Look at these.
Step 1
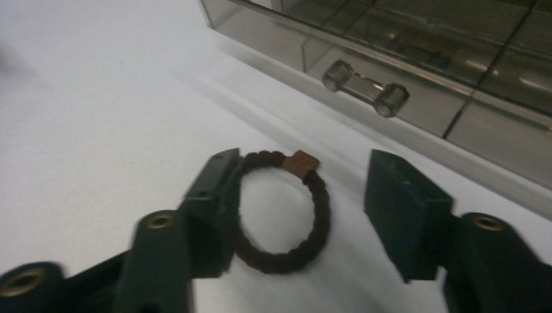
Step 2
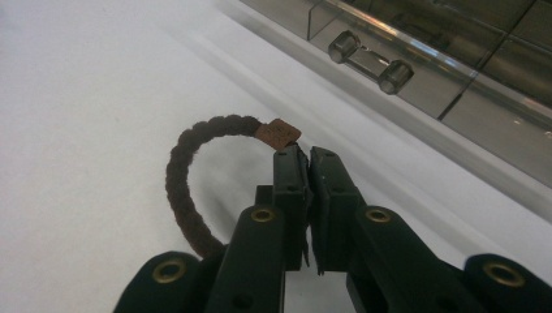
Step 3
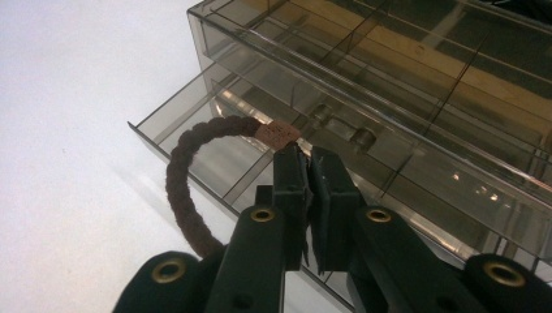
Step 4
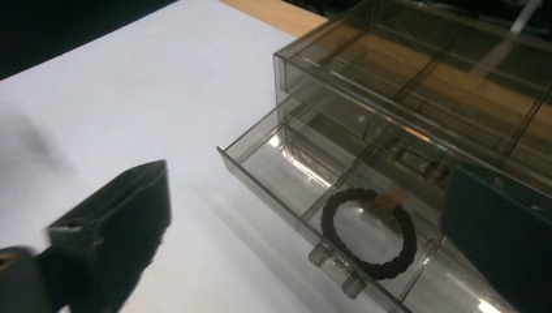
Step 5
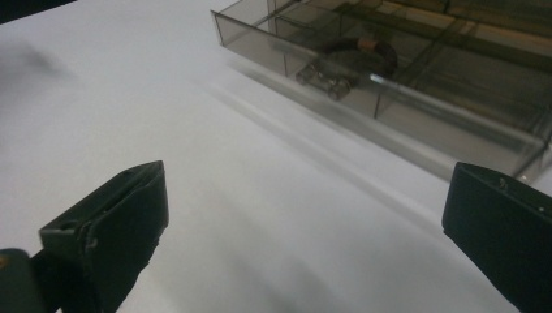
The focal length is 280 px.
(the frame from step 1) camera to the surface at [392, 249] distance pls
around 81 mm
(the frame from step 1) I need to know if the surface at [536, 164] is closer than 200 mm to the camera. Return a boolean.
true
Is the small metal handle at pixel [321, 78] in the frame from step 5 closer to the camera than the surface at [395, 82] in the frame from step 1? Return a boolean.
false
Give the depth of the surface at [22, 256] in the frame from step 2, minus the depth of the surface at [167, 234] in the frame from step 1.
67 mm
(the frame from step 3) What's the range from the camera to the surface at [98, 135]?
around 248 mm
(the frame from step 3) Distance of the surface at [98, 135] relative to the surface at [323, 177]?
around 237 mm
